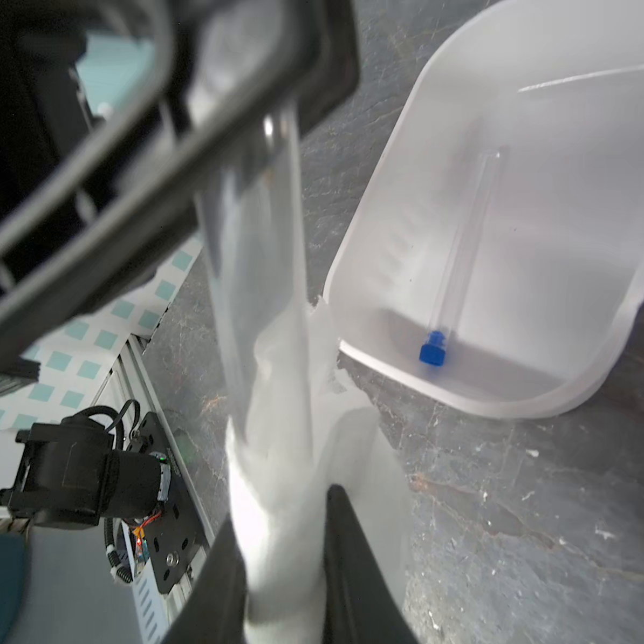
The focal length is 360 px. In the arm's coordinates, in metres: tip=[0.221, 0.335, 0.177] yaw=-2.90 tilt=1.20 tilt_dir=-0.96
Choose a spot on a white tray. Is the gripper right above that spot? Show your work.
White tray: at (504, 411)
Spot straight below the gripper: (494, 549)
Error right in the image ≈ 0.038 m
Error up in the image ≈ 0.045 m
Image right, in the arm's axes = (cos(yaw), sin(yaw)) = (cos(-2.90), sin(-2.90)) = (-0.971, -0.239)
Image up, in the arm's axes = (-sin(yaw), cos(yaw)) = (0.239, -0.971)
Move = error right × image right + error up × image up = 0.038 × (-0.971, -0.239) + 0.045 × (0.239, -0.971) = (-0.026, -0.053) m
New position = tip + move = (0.221, 0.335) + (-0.026, -0.053) = (0.195, 0.282) m
Distance to move = √((-0.026)² + (-0.053)²) = 0.059 m
Lined up (within 0.02 m)? 0.059 ≥ 0.02, so no
